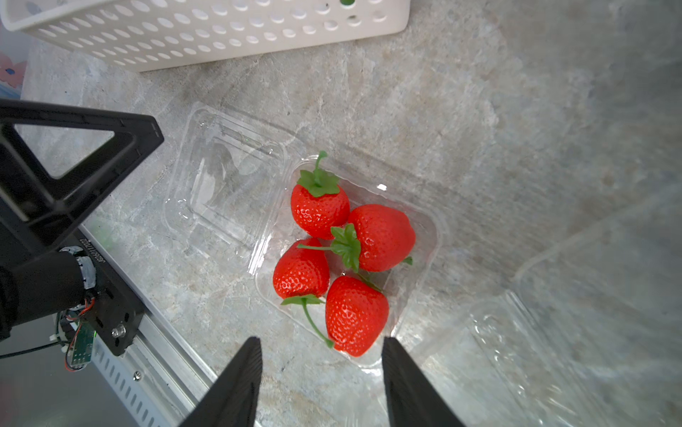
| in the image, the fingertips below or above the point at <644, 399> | above |
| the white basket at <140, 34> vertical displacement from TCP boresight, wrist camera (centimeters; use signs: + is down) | -11.8 |
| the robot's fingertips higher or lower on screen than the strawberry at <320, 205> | lower |
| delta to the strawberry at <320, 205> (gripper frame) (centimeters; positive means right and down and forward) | -0.4, -2.6, 7.1 |
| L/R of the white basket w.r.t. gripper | left |
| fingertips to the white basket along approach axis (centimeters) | 14.3 |
